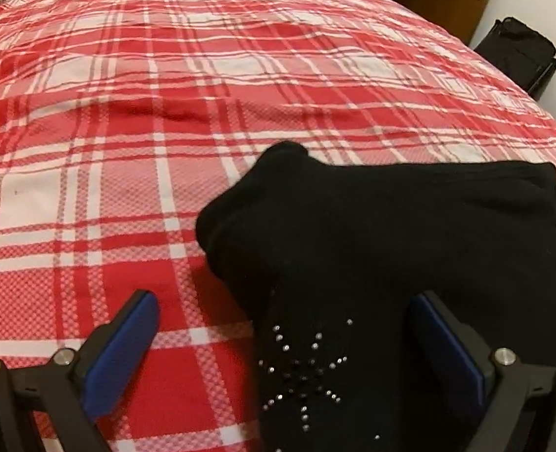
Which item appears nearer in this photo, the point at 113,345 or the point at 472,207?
the point at 113,345

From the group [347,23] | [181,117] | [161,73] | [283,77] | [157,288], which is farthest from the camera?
[347,23]

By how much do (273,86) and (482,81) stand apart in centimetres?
46.8

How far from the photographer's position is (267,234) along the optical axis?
10.3 cm

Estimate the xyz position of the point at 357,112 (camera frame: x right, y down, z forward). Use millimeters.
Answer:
(68, -96, 236)

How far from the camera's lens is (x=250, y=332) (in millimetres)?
113

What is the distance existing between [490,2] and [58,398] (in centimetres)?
285.8

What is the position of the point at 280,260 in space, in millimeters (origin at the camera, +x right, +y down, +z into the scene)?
(1, 11, 99)

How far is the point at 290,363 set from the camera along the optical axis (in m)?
0.09

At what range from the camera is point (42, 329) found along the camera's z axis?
0.09 metres

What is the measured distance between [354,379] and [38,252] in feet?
0.47

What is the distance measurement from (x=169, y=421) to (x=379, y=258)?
0.324 ft

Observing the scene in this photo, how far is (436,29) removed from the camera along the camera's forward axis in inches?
26.35

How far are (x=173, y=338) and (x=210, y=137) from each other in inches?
4.96

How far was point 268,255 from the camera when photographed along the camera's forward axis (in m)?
0.10

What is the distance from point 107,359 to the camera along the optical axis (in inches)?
2.86

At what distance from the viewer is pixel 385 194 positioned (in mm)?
125

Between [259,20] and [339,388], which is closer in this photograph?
[339,388]

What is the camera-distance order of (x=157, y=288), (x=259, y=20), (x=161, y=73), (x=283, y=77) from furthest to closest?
(x=259, y=20)
(x=283, y=77)
(x=161, y=73)
(x=157, y=288)

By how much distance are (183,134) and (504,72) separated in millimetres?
2293

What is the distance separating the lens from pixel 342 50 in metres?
0.32

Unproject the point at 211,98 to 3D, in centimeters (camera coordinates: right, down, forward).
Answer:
(-4.9, -9.3, 20.2)

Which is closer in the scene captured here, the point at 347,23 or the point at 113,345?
the point at 113,345
